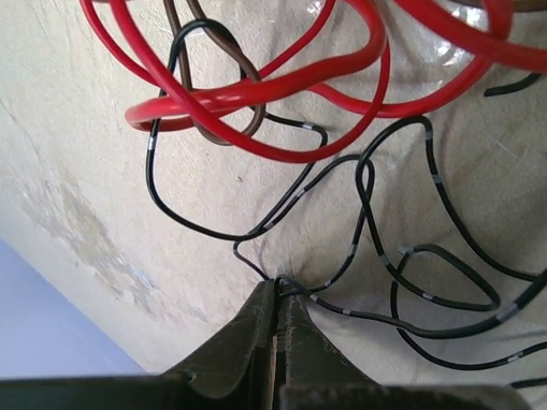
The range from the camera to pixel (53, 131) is 20.6 cm.
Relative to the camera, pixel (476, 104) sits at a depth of 7.7 cm.
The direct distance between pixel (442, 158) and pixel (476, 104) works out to 1.4 cm.
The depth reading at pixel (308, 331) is 9.6 cm.
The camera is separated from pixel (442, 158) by 8.7 cm.
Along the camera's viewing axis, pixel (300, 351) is 8.4 cm out.
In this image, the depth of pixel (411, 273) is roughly 10.9 cm.
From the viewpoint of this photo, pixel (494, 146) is 7.8 cm away.
